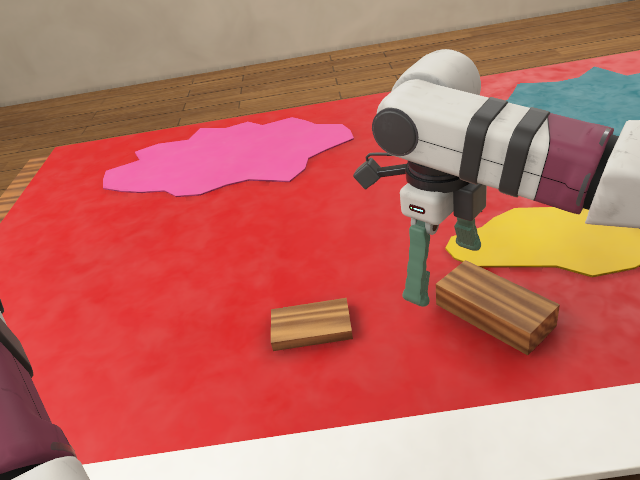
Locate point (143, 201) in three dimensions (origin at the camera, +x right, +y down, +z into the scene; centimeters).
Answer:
(-33.2, -7.2, 104.1)

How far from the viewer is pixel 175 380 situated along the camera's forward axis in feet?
2.200

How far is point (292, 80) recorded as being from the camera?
3689 millimetres

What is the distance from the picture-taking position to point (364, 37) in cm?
401.6

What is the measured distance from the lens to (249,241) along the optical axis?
0.884 m

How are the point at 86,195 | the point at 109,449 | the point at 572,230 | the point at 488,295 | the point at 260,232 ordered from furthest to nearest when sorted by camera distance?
the point at 86,195 → the point at 260,232 → the point at 572,230 → the point at 488,295 → the point at 109,449

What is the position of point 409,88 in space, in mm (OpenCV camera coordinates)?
(75, -127, 466)

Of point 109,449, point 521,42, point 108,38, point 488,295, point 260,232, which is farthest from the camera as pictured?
point 108,38

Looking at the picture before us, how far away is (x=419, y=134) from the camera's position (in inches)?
17.91

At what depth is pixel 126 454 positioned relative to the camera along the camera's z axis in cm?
59.6

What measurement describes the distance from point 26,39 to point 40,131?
2.552ft

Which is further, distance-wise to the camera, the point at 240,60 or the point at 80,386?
the point at 240,60

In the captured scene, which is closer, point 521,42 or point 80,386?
point 80,386

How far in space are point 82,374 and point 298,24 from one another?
3655 millimetres

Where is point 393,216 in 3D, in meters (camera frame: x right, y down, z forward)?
(0.117, -0.037, 0.882)

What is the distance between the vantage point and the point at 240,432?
59.7 centimetres

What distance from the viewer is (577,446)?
0.529 metres

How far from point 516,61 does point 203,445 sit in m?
3.359

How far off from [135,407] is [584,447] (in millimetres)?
482

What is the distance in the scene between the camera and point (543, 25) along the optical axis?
3.841 m

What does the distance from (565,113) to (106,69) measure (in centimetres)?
372.3

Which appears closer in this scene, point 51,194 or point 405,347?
point 405,347

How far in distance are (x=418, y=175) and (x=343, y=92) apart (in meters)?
2.962
